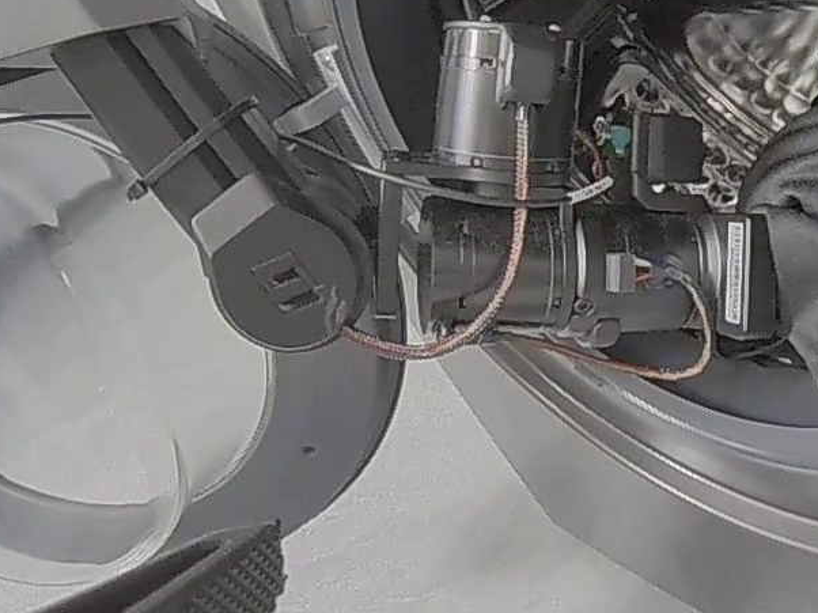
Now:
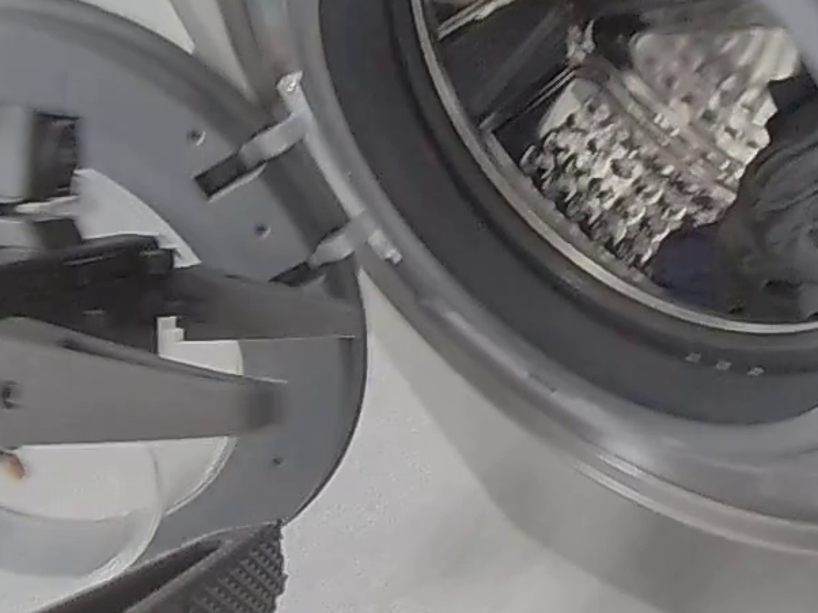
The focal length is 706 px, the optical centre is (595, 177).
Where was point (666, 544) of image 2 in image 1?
[714, 545]
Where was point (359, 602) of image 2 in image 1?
[392, 594]
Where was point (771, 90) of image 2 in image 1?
out of view
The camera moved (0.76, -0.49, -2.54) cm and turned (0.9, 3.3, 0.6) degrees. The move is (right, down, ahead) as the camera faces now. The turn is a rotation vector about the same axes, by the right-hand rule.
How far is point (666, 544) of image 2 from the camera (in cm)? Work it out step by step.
Same point in image 1: (714, 545)
Lens distortion: too large to triangulate
Depth by eye: about 44.6 cm
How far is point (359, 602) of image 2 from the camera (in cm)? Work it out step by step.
Same point in image 1: (392, 594)
Lens distortion: too large to triangulate
Depth by eye: about 67.7 cm
